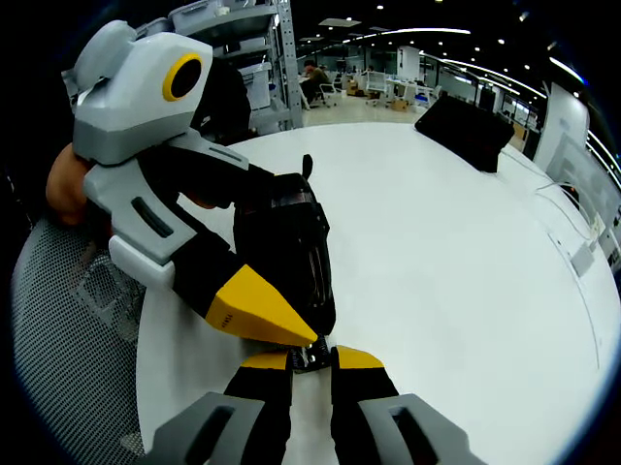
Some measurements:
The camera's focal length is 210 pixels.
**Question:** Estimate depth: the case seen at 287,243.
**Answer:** 105 mm.

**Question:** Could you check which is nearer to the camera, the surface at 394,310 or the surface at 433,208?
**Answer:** The surface at 394,310.

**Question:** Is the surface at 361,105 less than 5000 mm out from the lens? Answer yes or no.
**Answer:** Yes.

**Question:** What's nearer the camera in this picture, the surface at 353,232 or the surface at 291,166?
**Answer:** The surface at 353,232.

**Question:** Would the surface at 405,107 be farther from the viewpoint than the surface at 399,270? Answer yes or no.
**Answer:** Yes.

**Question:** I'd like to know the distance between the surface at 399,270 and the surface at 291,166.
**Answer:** 256 mm.

